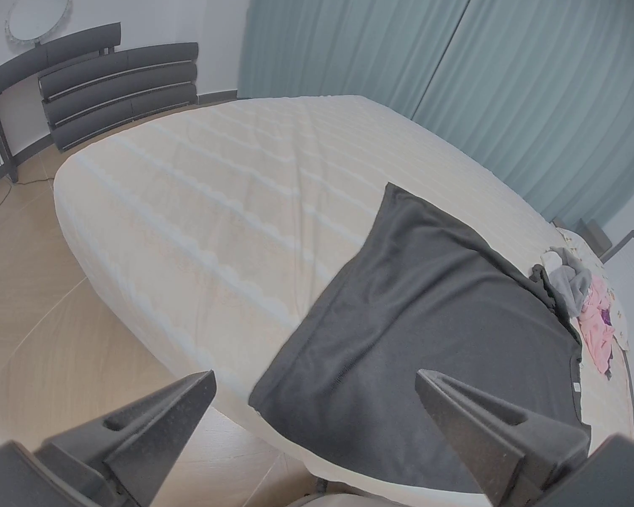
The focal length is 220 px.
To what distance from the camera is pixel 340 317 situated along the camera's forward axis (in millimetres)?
204

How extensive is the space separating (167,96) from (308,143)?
172.6 cm

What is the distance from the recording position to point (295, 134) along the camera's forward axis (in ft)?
1.49

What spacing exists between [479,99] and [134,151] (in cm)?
172.8

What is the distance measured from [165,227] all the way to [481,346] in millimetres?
409

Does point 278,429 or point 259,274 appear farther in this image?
point 259,274

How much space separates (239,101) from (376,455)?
78.3 cm

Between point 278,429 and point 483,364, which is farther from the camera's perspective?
point 483,364

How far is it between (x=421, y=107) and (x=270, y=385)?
1733 mm

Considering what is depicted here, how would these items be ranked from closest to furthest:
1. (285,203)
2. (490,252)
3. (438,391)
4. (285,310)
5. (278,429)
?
1. (438,391)
2. (278,429)
3. (285,310)
4. (285,203)
5. (490,252)

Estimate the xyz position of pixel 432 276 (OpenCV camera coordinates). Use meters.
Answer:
(0.157, 0.030, 0.275)

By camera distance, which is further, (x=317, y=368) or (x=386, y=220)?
(x=386, y=220)

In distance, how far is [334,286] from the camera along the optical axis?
0.23 metres

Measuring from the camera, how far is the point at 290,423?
13.9 cm

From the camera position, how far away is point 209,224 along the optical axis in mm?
234

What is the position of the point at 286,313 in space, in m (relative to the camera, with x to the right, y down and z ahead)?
(-0.029, 0.056, 0.197)

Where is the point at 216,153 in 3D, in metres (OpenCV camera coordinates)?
(-0.167, -0.170, 0.333)

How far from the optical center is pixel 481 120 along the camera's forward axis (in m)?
1.09

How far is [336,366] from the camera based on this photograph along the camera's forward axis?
0.17 metres

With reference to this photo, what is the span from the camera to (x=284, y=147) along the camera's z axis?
39.9cm

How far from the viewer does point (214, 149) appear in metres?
0.34

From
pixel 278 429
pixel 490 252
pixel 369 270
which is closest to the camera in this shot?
pixel 278 429

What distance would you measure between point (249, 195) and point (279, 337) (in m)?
0.19
